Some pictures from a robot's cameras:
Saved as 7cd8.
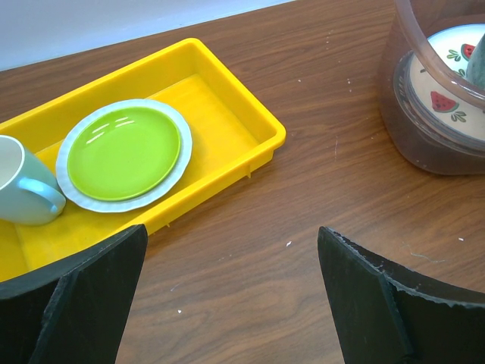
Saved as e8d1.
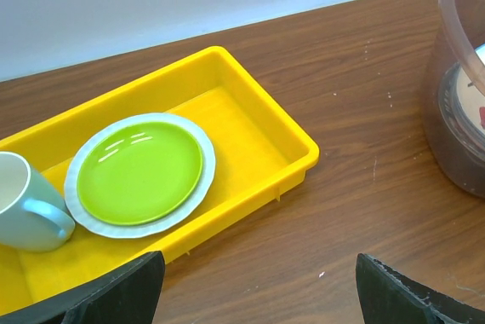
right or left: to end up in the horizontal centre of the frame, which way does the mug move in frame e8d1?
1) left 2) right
2)
